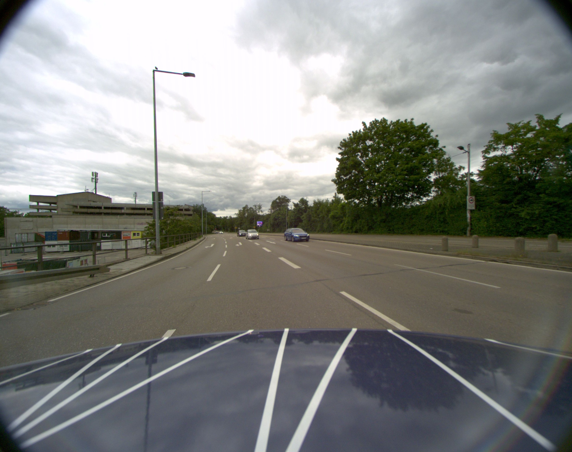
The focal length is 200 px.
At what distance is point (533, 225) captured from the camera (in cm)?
1478

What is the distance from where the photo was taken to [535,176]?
1484cm

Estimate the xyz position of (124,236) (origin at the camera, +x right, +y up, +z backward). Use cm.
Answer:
(-5025, -259, -6218)

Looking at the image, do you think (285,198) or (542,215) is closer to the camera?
(542,215)

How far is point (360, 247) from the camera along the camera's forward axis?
14.6 metres

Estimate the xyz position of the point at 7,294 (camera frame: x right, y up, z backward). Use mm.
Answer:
(-6292, -1490, -4521)

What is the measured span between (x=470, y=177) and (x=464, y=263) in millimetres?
20381

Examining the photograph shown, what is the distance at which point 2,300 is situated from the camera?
4.92m

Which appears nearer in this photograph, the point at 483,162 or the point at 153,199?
the point at 153,199

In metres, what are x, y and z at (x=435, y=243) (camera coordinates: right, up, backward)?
(11.48, -1.17, -15.52)

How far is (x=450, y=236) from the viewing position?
65.4ft

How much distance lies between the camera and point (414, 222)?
77.9 ft

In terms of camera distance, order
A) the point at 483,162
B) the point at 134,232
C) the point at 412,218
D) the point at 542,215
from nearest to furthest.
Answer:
the point at 542,215 → the point at 483,162 → the point at 412,218 → the point at 134,232

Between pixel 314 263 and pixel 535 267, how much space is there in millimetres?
7178

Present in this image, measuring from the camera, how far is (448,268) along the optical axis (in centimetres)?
710

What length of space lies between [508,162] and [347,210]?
19498 millimetres

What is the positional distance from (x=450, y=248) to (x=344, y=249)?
5.93 metres

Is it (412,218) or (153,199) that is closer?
(153,199)

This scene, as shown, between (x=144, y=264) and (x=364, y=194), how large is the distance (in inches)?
1128

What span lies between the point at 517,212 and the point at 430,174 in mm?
9904

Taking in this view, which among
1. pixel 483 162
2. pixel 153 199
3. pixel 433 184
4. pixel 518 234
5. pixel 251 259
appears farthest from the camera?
pixel 433 184

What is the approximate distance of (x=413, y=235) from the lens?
23506mm

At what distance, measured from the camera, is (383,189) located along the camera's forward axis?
2274cm
